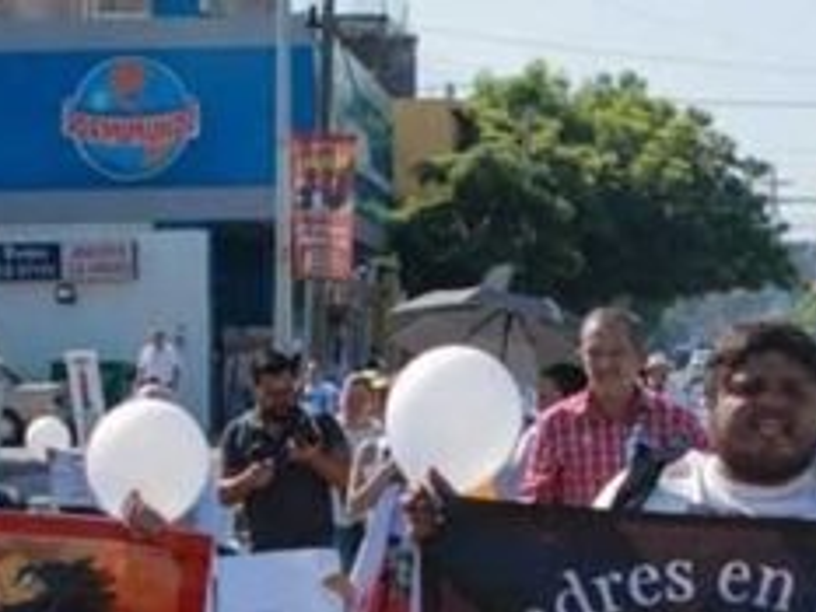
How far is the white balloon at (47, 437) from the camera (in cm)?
1366.4
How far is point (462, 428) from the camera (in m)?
5.492
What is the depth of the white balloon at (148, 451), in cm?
570.7
